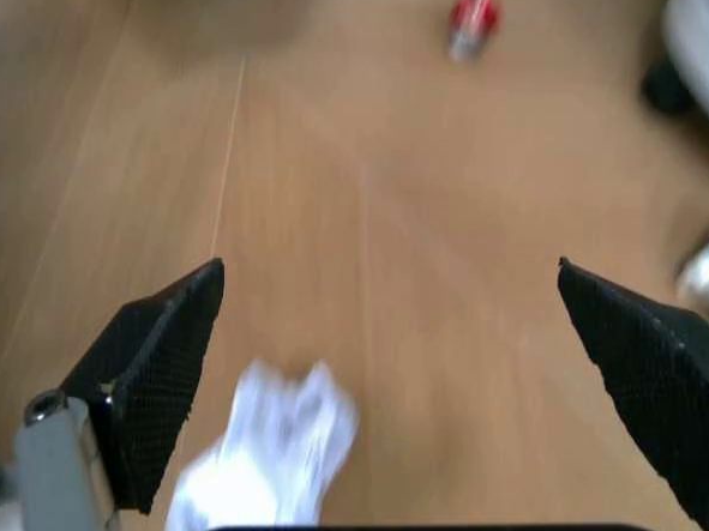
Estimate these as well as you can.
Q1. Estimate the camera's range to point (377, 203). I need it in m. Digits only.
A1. 0.456

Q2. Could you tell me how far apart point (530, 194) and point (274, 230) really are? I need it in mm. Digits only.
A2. 321

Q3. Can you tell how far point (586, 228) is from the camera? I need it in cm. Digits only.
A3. 48.2

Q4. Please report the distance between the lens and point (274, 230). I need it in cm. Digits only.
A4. 41.9

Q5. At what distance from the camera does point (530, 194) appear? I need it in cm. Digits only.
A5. 49.6

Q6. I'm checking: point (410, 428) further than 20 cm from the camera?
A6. yes

